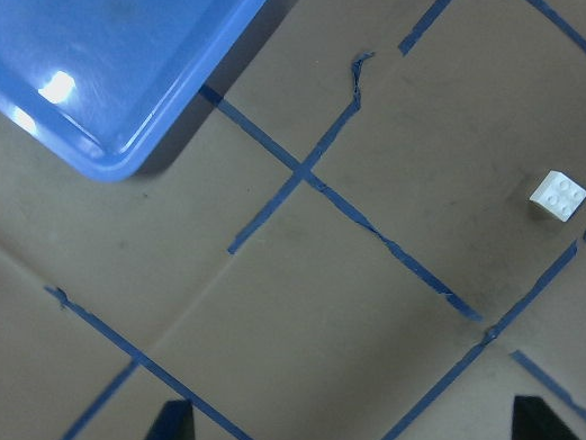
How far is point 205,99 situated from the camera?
461 mm

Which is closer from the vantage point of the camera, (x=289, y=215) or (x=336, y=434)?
(x=289, y=215)

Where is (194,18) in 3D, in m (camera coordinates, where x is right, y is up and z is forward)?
(-0.085, 0.172, 0.451)

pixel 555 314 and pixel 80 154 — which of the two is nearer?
pixel 80 154

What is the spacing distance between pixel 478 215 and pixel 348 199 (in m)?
0.118

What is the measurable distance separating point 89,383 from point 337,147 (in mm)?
330

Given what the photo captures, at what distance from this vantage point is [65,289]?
49.9 cm

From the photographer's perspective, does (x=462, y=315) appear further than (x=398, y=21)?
Yes

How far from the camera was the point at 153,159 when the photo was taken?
1.551 ft

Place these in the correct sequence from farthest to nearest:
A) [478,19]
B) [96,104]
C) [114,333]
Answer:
[114,333]
[96,104]
[478,19]

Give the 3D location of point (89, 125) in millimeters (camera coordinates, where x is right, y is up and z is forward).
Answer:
(-181, 84, 472)

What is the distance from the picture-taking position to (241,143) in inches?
18.34

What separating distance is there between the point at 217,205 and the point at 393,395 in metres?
0.246

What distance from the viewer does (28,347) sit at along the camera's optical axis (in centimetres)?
51.2

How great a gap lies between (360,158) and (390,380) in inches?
8.44

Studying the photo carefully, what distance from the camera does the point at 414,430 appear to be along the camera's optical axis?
0.505m

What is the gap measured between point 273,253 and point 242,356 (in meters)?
0.105

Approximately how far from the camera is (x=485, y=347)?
0.487m

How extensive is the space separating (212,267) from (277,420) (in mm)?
165

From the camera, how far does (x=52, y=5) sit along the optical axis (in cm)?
45.6

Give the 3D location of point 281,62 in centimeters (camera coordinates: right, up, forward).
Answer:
(-1.0, 13.6, 45.2)

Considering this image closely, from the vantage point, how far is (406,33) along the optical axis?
44.2 centimetres

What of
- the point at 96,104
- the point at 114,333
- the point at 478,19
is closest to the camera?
the point at 478,19
